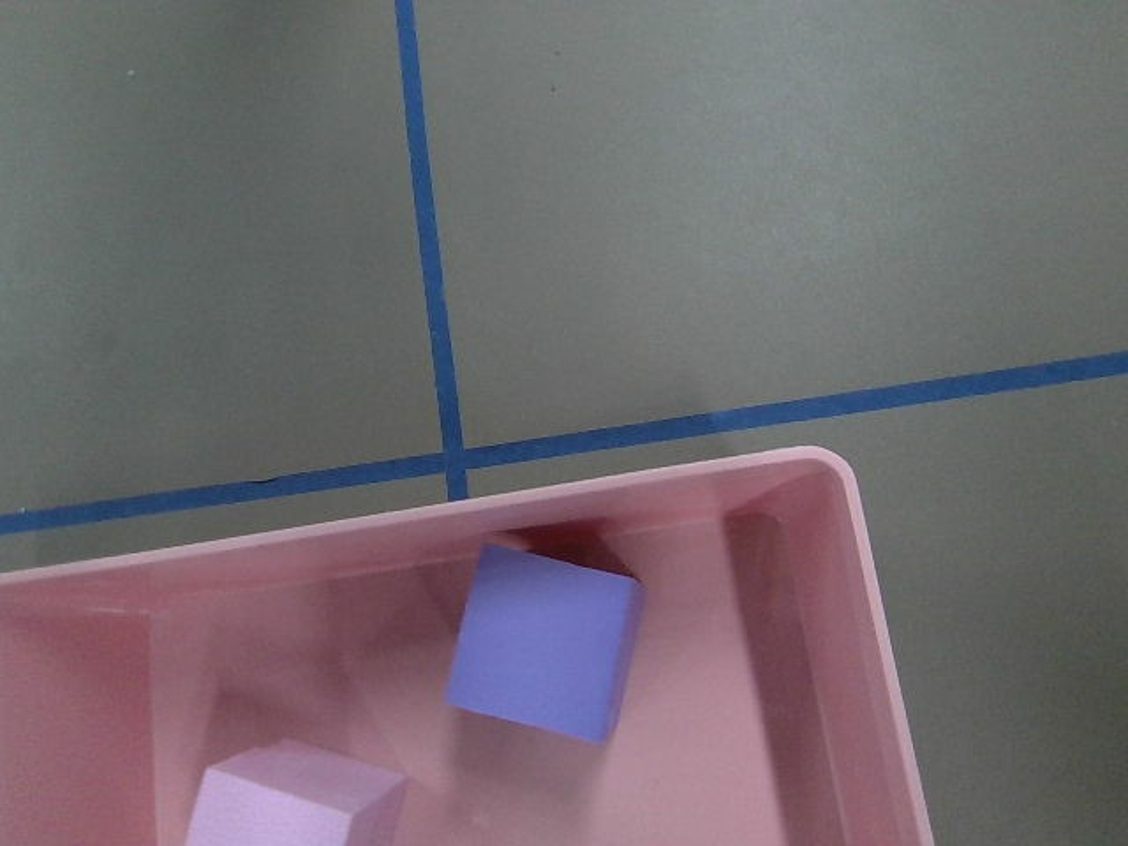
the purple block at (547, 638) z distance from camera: 304 millimetres
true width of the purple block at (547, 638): 64 millimetres
